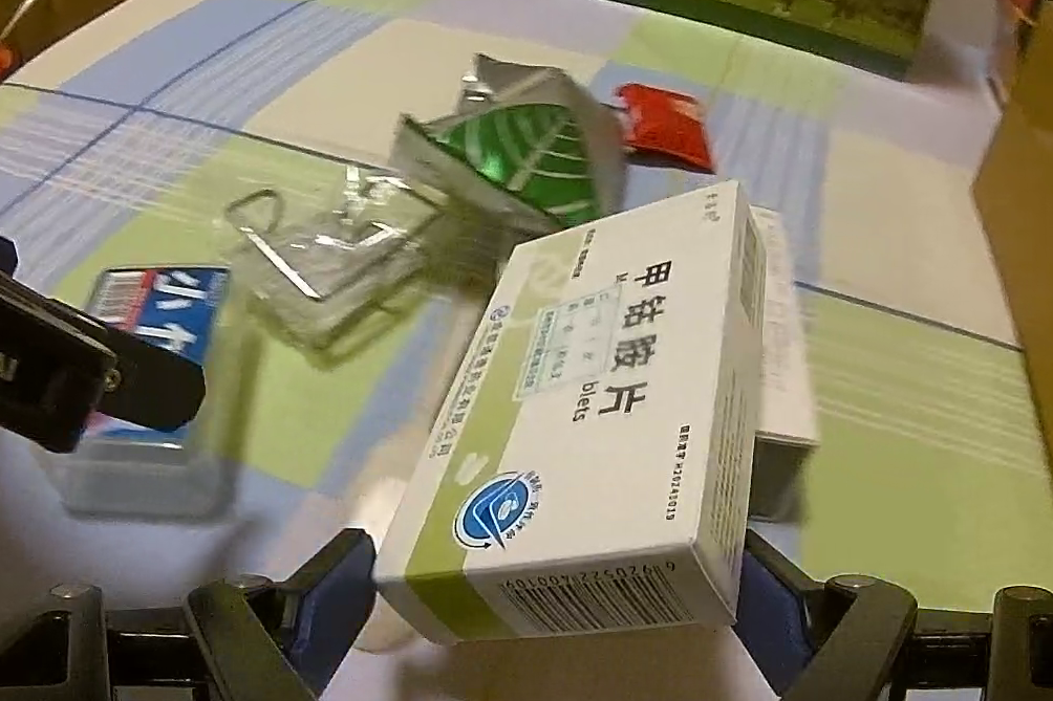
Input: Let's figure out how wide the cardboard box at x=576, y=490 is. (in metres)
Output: 0.061 m
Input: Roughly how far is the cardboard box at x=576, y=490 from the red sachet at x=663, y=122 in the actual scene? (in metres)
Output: 0.298 m
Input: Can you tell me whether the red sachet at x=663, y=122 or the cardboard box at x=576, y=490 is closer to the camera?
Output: the cardboard box
